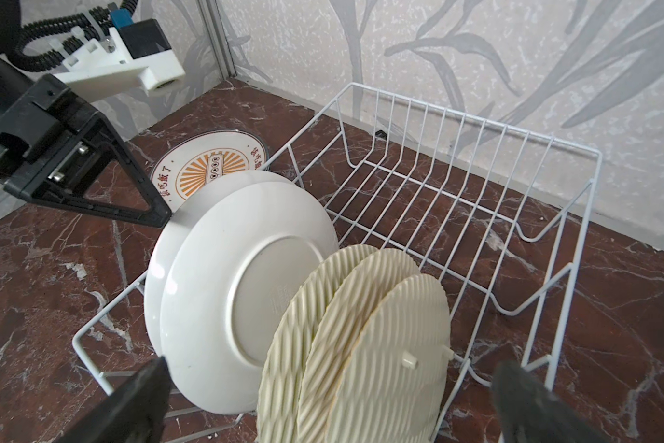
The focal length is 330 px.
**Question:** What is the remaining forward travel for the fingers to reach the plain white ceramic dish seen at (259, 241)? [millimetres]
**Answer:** 167 mm.

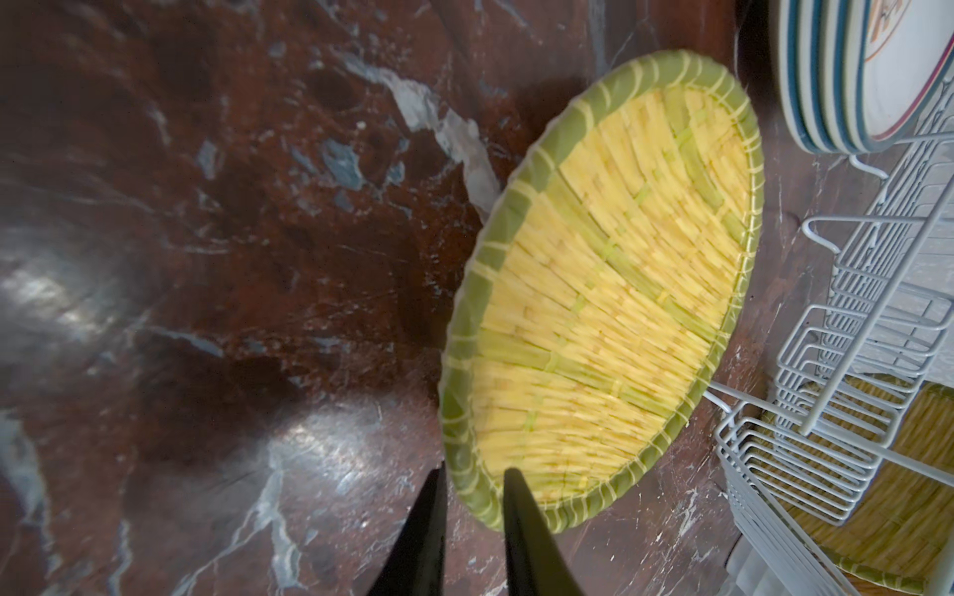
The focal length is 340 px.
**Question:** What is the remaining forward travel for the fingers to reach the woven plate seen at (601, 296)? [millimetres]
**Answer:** 59 mm.

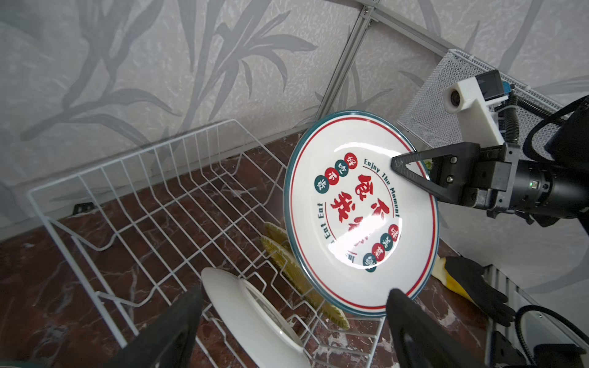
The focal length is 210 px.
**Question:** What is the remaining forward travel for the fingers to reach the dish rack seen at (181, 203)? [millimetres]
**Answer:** 306 mm.

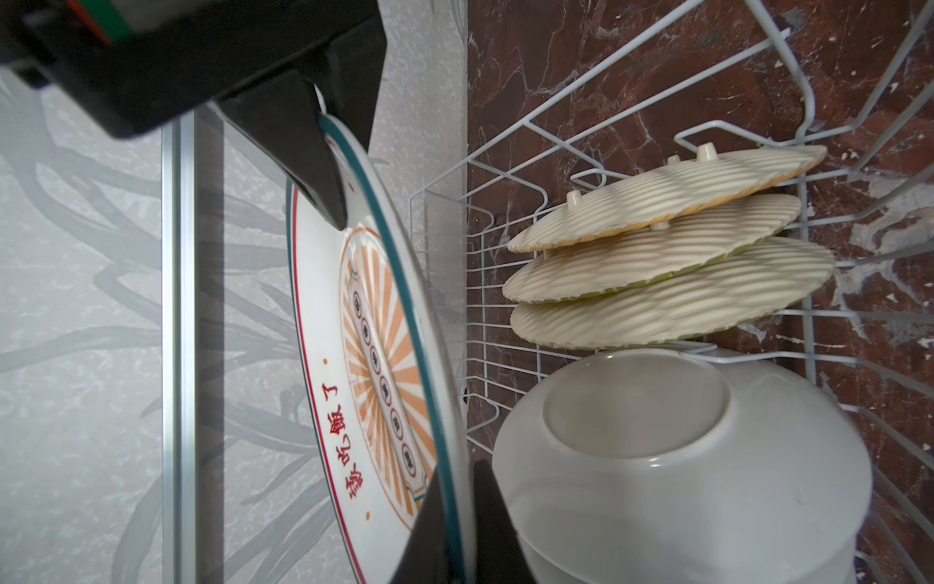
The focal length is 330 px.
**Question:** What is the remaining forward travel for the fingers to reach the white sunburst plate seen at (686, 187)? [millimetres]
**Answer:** 94 mm.

